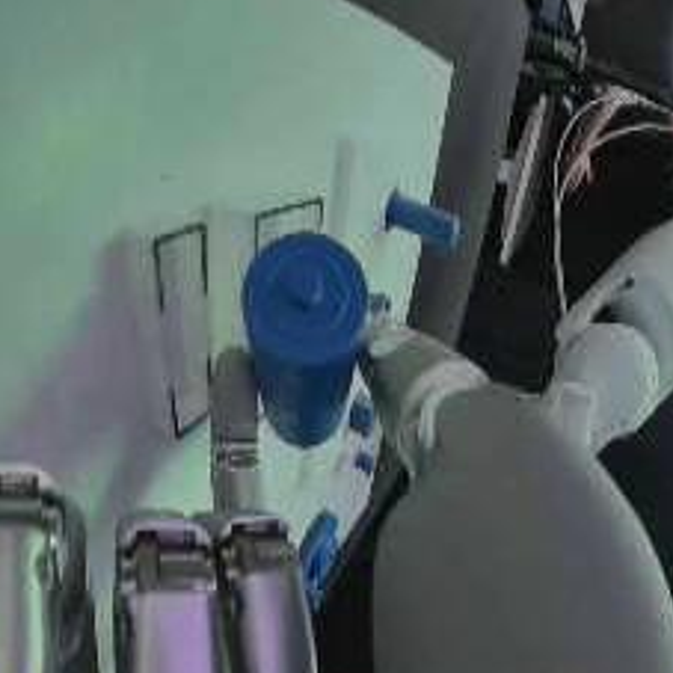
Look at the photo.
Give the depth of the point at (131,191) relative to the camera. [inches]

Roughly 4.1 inches from the viewpoint.

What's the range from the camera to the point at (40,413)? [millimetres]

Around 90 millimetres.

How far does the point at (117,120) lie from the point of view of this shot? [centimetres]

It's about 9.4 centimetres away.

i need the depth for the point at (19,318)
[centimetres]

That's 8.1 centimetres.

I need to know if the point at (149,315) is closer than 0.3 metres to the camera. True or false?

True.

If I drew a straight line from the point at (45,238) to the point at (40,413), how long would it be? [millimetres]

They're about 37 millimetres apart.

